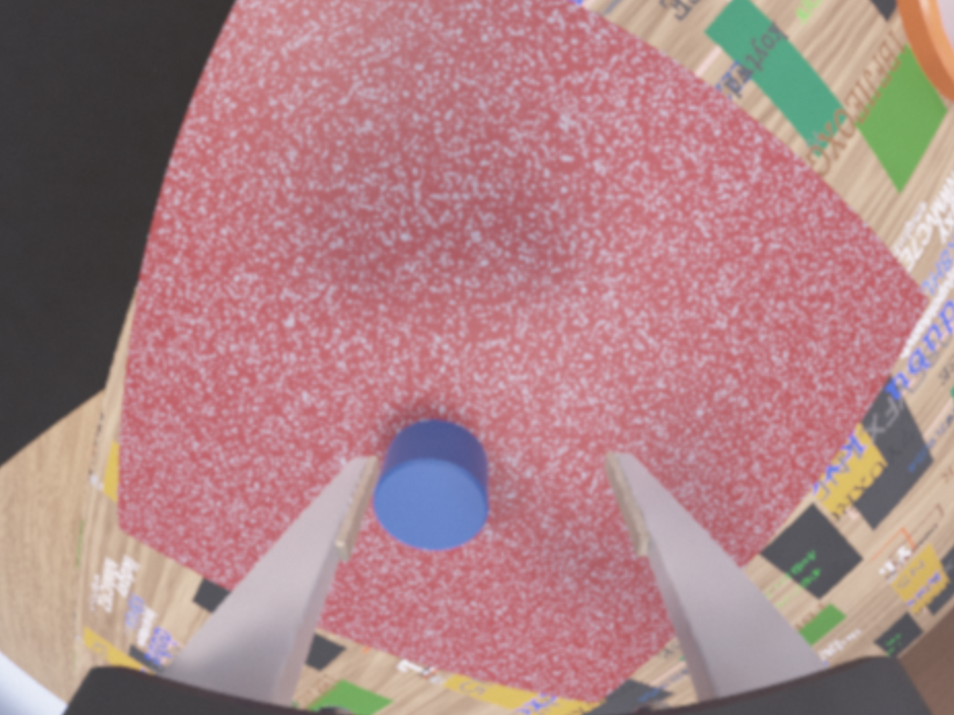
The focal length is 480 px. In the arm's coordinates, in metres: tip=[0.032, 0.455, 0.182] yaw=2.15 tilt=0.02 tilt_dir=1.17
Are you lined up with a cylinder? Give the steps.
Cylinder: pixel (432, 485)
Where the gripper would land: (487, 351)
Error right in the image ~ -0.023 m
Error up in the image ~ -0.043 m
Image right, in the arm's axes = (cos(yaw), sin(yaw)) = (cos(2.15), sin(2.15)) = (-0.547, 0.837)
Image up, in the arm's axes = (-sin(yaw), cos(yaw)) = (-0.837, -0.547)
Move = error right * image right + error up * image up = -0.023 * (-0.547, 0.837) + (-0.043) * (-0.837, -0.547) = (0.049, 0.004) m
Goal = tip + move = (0.032, 0.455) + (0.049, 0.004) = (0.081, 0.459) m
Distance to move = sqrt(0.049**2 + 0.004**2) = 0.049 m
Lined up (within 0.02 m)? 0.049 >= 0.02, so no
